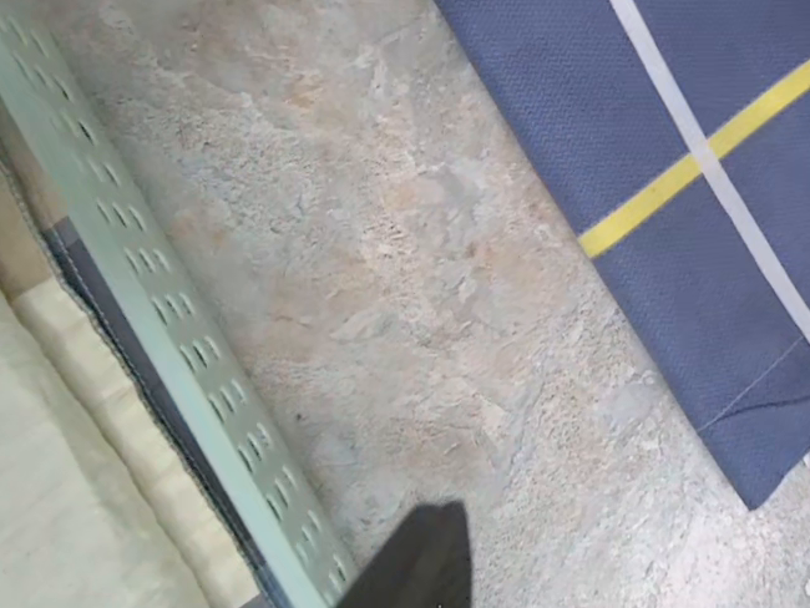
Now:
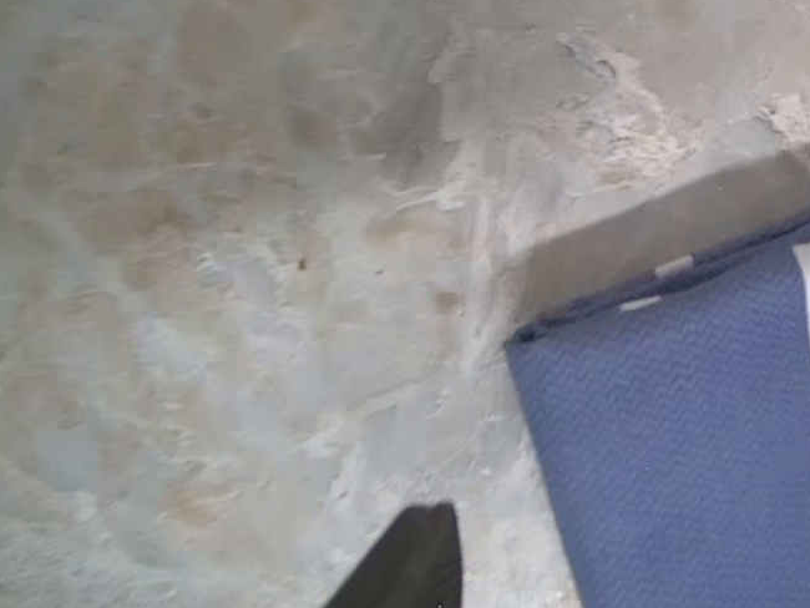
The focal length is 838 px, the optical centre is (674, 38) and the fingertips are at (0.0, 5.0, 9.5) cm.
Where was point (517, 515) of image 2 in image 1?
[472, 91]
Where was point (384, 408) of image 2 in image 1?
[392, 40]
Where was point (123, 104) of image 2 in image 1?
out of view
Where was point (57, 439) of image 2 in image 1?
[228, 67]
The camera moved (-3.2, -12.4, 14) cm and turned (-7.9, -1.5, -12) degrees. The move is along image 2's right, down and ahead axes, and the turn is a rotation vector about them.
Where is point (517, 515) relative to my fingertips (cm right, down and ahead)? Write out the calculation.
In image 1: (472, 91)
Lens distortion: small
With the camera's turn undone = (472, 91) rotated by (7.9, 1.5, 12) degrees = (500, -65)
Parallax in y = -65 - 515 = -580 px
Pixels from centre = -65 - 38 = -103 px
Depth = (focal length × move down - pixels from centre × move ahead) / parallax = (838 × (-12.4) - (-103) × 14) / (-580) = (-10391.2 - (-1442)) / (-580) = -8949.2 / (-580) = 15.4 cm
Right of the camera ≈ -2.9 cm
Down from the camera ≈ 8.2 cm
From the fingertips = (right, down, depth) - fingertips = (-2.9, 8.2, 15.4) - (0.0, 5.0, 9.5) = (-2.9, 3.2, 5.9) cm
Between the fingers? no
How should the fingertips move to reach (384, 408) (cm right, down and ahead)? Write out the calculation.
In image 1: (392, 40)
Lens distortion: small
With the camera's turn undone = (392, 40) rotated by (7.9, 1.5, 12) degrees = (430, -132)
Parallax in y = -132 - 408 = -540 px
Pixels from centre = -132 - 38 = -170 px
Depth = (focal length × move down - pixels from centre × move ahead) / parallax = (838 × (-12.4) - (-170) × 14) / (-540) = (-10391.2 - (-2380)) / (-540) = -8011.2 / (-540) = 14.8 cm
Right of the camera ≈ -5.2 cm
Down from the camera ≈ 6.1 cm
From the fingertips = (right, down, depth) - fingertips = (-5.2, 6.1, 14.8) - (0.0, 5.0, 9.5) = (-5.2, 1.1, 5.3) cm
Between the fingers? no
